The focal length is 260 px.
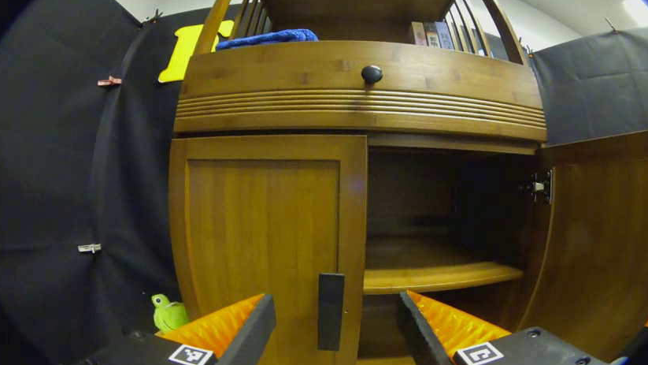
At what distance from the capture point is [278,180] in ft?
0.99

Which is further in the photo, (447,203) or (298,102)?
(447,203)

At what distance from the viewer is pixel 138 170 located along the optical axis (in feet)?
2.37

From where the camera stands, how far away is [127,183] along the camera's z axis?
71.2cm

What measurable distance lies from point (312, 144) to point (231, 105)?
12.8cm

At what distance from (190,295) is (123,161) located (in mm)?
718

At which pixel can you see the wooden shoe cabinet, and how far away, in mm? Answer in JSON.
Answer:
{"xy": [359, 99], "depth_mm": 295}

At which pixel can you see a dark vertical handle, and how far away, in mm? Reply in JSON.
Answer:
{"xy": [331, 313], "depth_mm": 278}

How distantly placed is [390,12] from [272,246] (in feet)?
2.60

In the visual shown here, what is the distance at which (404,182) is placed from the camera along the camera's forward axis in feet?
2.10

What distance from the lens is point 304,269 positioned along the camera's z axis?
0.30 metres

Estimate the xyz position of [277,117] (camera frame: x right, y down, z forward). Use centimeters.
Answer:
(-5.8, -9.2, 30.0)

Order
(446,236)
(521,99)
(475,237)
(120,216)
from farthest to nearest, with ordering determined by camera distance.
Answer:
(120,216) > (446,236) > (475,237) > (521,99)

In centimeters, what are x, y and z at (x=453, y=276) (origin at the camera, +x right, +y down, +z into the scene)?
(19.7, 16.5, 32.7)

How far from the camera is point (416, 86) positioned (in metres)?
0.29

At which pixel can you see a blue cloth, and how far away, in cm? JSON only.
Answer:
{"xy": [269, 37], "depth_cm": 34.8}

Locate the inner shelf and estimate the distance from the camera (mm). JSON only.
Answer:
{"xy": [437, 273], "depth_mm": 351}

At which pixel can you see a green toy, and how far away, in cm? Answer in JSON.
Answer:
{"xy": [168, 313], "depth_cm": 41.9}

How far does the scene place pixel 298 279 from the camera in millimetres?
301

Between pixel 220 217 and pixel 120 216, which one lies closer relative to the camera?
pixel 220 217

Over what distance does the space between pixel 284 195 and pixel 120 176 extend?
811 millimetres

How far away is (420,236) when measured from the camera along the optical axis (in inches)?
24.05
